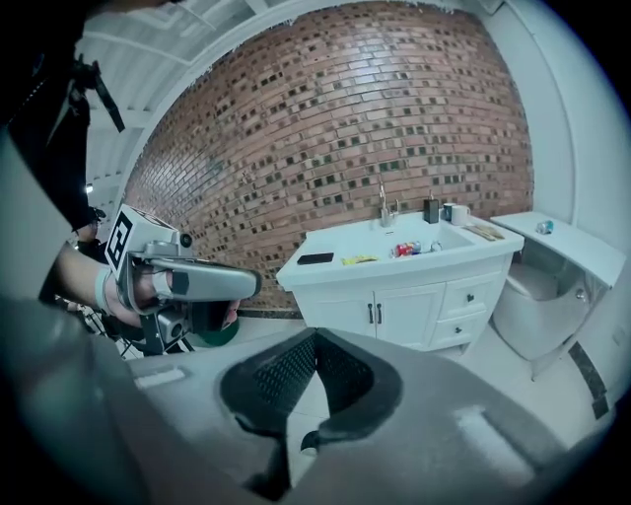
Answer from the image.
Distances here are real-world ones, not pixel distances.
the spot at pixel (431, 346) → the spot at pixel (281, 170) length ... 1368 millimeters
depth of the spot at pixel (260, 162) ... 865 millimeters
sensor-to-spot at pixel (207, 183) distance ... 1005 millimeters
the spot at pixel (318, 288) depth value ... 597 millimeters
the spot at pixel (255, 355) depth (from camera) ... 64 millimeters
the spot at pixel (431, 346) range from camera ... 622 millimeters
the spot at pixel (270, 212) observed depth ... 1004 millimeters
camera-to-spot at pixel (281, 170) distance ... 865 millimeters
